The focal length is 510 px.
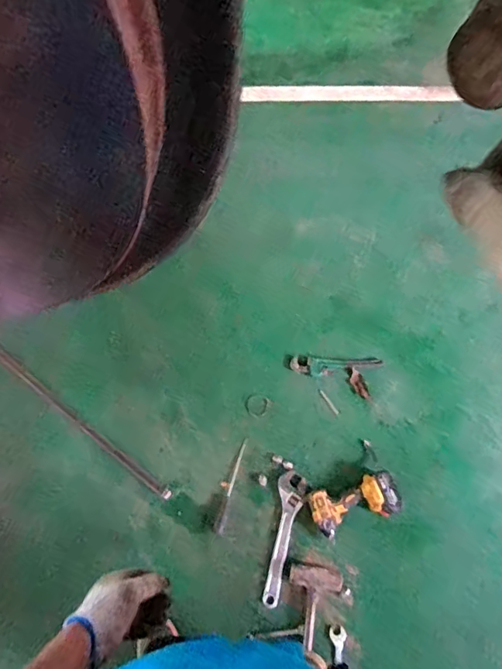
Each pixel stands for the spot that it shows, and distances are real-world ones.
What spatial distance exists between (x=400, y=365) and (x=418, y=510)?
0.47 metres

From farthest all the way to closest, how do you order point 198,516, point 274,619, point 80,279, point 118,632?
point 80,279 > point 198,516 > point 274,619 > point 118,632

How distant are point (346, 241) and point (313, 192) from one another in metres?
0.23

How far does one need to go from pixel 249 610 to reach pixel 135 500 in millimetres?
450

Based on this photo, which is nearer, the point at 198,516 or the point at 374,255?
the point at 198,516

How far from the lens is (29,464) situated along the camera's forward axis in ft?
5.08

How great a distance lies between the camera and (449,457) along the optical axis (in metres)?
1.49

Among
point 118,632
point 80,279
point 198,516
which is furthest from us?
point 80,279

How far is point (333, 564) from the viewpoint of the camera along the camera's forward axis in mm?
1364

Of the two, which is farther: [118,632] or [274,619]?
[274,619]

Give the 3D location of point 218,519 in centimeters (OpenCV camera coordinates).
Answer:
(-9.5, 53.3, 147.6)

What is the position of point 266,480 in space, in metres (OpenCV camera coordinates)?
(0.045, 0.431, 1.509)

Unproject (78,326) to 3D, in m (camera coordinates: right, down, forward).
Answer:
(-0.562, -0.027, 1.666)

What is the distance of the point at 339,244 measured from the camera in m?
1.87

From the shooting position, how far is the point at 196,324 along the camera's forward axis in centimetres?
174.9

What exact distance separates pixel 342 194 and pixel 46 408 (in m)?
1.27

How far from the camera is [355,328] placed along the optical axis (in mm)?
1784

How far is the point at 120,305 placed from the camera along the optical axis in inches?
65.29

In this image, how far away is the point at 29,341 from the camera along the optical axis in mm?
1685

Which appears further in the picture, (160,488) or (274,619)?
(160,488)

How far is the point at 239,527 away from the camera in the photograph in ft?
4.76

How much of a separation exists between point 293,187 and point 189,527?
124.4cm

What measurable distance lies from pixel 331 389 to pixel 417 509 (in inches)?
17.37
